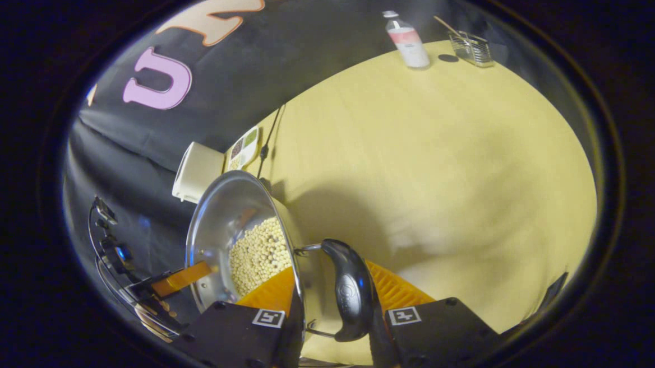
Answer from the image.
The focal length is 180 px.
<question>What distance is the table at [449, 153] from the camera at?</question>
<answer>Looks like 16.0 cm.</answer>
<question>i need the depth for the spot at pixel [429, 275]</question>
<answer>It's 12.7 cm away.</answer>
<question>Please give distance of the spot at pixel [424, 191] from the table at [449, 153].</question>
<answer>Around 5.9 cm.</answer>
